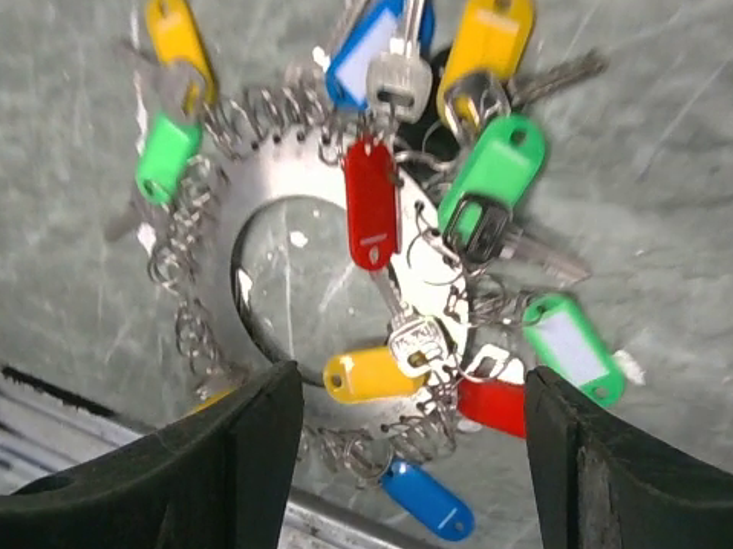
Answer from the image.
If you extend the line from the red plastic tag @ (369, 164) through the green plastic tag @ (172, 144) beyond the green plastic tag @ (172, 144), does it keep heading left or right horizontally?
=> left
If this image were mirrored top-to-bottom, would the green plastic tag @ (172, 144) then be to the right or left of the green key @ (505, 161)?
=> left
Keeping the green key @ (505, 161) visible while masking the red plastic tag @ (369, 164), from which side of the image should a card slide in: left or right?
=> left
